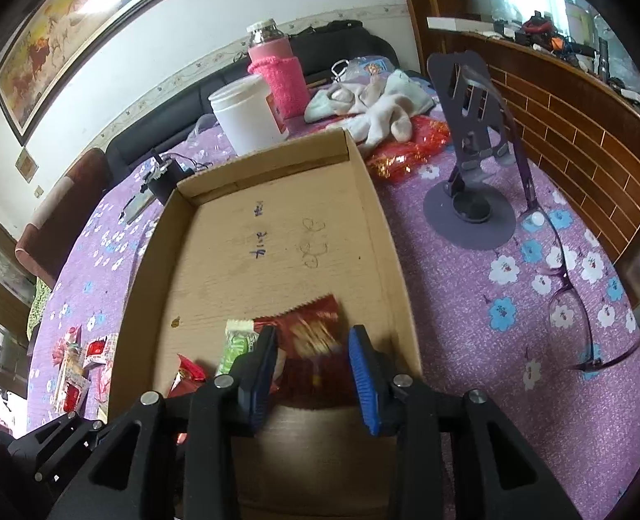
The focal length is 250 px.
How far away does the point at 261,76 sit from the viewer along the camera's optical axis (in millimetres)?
263

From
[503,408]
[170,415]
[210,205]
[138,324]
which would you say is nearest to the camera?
[170,415]

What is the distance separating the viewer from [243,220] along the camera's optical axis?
23.6 cm

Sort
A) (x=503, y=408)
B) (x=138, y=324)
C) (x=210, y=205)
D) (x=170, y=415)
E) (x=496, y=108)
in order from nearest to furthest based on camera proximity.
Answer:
(x=170, y=415) → (x=503, y=408) → (x=496, y=108) → (x=138, y=324) → (x=210, y=205)

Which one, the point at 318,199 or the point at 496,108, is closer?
the point at 496,108

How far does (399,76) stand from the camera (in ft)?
0.845

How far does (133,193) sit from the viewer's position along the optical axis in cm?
43.8

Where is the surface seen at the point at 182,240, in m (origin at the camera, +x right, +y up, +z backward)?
(-0.151, 0.022, -0.250)

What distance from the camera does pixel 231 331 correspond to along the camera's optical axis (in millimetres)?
148

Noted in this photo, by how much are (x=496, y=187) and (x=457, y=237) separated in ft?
0.252

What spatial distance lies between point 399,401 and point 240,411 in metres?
0.049

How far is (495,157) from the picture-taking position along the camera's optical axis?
0.442 feet

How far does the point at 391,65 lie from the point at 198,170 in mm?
929

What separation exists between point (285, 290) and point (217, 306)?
0.058 meters

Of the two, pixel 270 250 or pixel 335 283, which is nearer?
pixel 335 283

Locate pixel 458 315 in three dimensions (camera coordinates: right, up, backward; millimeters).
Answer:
(87, -34, -139)

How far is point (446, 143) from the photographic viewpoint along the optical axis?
0.691ft

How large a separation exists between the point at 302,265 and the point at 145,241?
0.248 m

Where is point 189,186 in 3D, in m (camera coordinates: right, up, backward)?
(-0.152, 0.086, -0.259)

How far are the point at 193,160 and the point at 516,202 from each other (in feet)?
1.594

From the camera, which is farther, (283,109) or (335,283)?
(283,109)

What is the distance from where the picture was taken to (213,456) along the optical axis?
43 millimetres

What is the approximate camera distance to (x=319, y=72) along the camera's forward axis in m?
1.076
